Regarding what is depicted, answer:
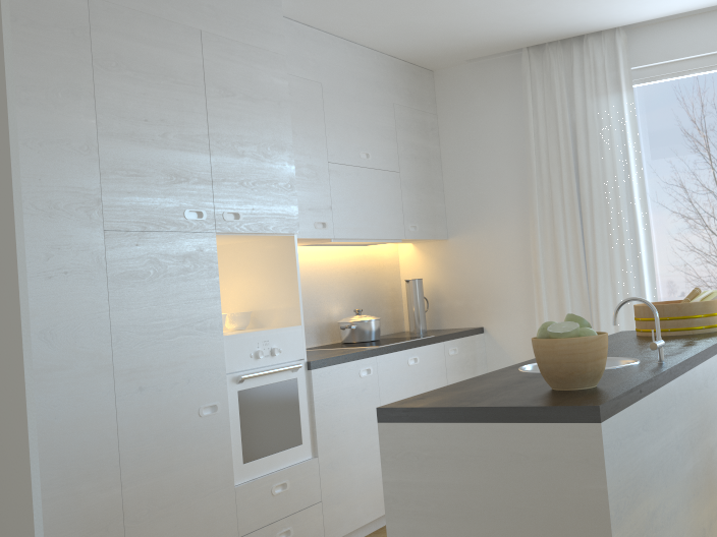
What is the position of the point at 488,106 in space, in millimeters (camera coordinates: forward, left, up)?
(5878, -855, 1069)

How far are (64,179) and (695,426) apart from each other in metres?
2.25

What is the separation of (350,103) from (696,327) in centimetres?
230

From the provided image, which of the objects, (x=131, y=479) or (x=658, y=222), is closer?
(x=131, y=479)

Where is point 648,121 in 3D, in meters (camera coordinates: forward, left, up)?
(5.43, -1.77, 0.90)

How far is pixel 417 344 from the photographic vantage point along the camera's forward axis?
5.14 m

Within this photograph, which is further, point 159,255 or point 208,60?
point 208,60

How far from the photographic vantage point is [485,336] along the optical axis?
5.93 m

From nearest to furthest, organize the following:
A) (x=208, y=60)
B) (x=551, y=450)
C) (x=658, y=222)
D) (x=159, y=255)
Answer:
(x=551, y=450), (x=159, y=255), (x=208, y=60), (x=658, y=222)

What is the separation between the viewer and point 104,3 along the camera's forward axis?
3.31m

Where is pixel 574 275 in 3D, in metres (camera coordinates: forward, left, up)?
(5.53, -1.34, -0.04)

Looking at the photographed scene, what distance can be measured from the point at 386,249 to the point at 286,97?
6.77ft

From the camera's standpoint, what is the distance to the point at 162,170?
3499mm

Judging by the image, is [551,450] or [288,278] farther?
[288,278]

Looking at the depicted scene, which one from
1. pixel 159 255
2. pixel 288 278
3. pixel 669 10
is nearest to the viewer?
pixel 159 255

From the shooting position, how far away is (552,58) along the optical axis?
18.3 ft

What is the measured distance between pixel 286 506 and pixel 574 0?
297cm

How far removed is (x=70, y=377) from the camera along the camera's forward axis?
305 centimetres

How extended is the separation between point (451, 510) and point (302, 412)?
1.97 metres

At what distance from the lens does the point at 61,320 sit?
304 cm

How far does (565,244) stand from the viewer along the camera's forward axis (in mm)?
5562

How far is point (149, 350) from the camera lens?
3364 mm

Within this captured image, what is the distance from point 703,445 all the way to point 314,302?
276 centimetres
